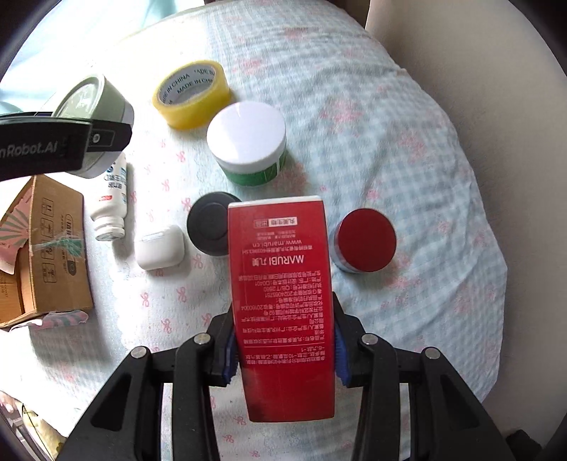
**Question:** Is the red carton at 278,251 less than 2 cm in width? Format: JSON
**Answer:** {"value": false}

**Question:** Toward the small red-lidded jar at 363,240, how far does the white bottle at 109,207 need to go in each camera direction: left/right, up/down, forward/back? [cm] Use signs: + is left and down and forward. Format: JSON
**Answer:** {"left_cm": -25.4, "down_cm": 3.7, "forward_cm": -1.0}

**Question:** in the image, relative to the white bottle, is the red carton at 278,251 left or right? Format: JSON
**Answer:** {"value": "right"}

